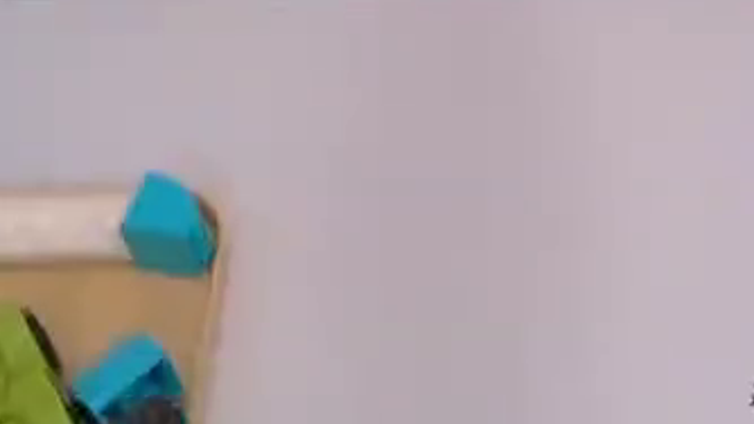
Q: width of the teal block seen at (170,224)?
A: Looks like 4.2 centimeters.
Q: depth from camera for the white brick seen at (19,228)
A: 38.9 centimeters, roughly.
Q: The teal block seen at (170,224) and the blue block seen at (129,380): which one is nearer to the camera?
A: The blue block sits closer.
